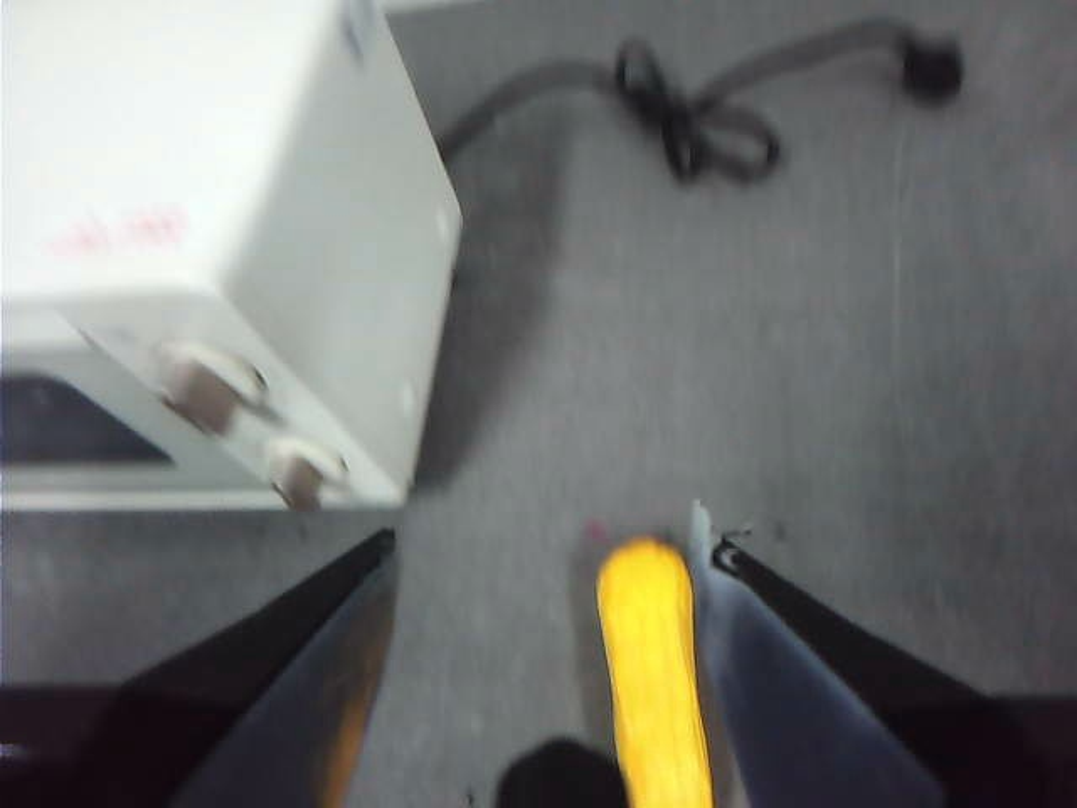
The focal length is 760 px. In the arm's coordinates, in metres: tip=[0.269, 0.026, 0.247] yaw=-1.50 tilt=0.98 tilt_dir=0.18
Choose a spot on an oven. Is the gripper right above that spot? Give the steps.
Oven: pixel (184, 219)
Where the gripper would land: (626, 755)
Gap right in the image ≈ -0.128 m
Gap up in the image ≈ 0.136 m
Image right, in the arm's axes = (cos(yaw), sin(yaw)) = (cos(-1.50), sin(-1.50)) = (0.071, -0.997)
Image up, in the arm's axes = (-sin(yaw), cos(yaw)) = (0.997, 0.071)
Move = gap right × image right + gap up × image up = -0.128 × (0.071, -0.997) + 0.136 × (0.997, 0.071) = (0.127, 0.137) m
Goal = tip + move = (0.269, 0.026) + (0.127, 0.137) = (0.396, 0.163) m
Distance to move = √(0.127² + 0.137²) = 0.187 m
Lined up (within 0.02 m)? 0.187 ≥ 0.02, so no
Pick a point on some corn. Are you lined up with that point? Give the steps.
Corn: pixel (653, 667)
Where the gripper would land: (626, 755)
Gap right in the image ≈ 0.013 m
Gap up in the image ≈ 0.032 m
Image right, in the arm's axes = (cos(yaw), sin(yaw)) = (cos(-1.50), sin(-1.50)) = (0.071, -0.997)
Image up, in the arm's axes = (-sin(yaw), cos(yaw)) = (0.997, 0.071)
Move = gap right × image right + gap up × image up = 0.013 × (0.071, -0.997) + 0.032 × (0.997, 0.071) = (0.033, -0.011) m
Goal = tip + move = (0.269, 0.026) + (0.033, -0.011) = (0.302, 0.015) m
Distance to move = √(0.033² + (-0.011)²) = 0.035 m
Lined up (within 0.02 m)? 0.035 ≥ 0.02, so no
